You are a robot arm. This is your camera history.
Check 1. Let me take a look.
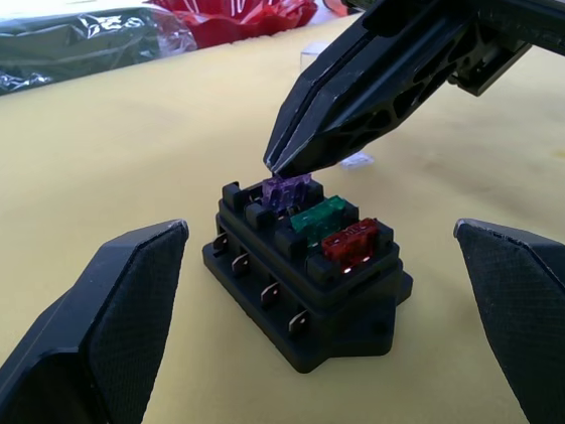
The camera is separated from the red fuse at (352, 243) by 122 mm.
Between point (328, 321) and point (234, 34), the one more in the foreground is point (328, 321).
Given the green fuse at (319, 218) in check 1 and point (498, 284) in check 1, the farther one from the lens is the green fuse at (319, 218) in check 1.
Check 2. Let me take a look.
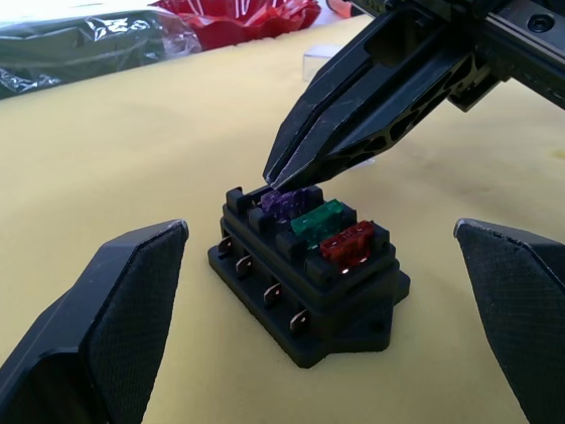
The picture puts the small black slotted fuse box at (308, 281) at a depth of 127 mm.
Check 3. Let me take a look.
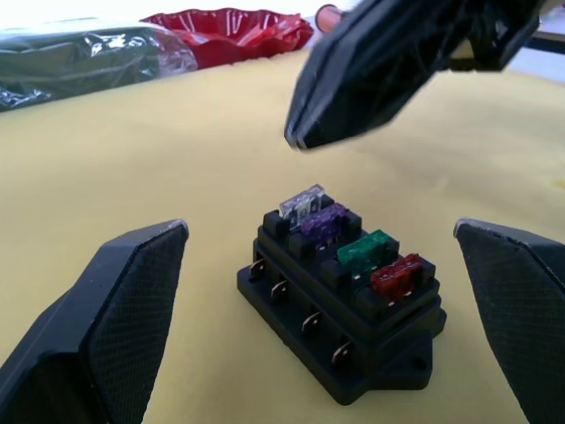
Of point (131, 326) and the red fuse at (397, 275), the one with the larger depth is the red fuse at (397, 275).
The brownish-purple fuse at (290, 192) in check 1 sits 142 mm from the camera.
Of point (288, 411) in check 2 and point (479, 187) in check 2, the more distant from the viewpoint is point (479, 187) in check 2.
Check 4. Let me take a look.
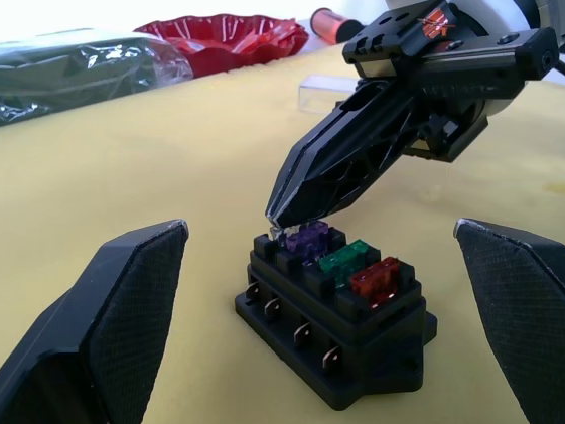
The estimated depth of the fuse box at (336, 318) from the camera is 126 mm.
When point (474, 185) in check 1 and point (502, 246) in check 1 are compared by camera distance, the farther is point (474, 185) in check 1.
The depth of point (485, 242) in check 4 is 91 mm.
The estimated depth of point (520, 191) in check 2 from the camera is 211 mm.
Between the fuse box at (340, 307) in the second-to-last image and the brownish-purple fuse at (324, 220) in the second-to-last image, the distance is 32 mm.
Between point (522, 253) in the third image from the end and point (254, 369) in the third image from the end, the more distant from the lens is point (254, 369) in the third image from the end.
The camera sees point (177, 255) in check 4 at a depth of 99 mm.
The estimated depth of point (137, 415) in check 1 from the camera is 73 mm.
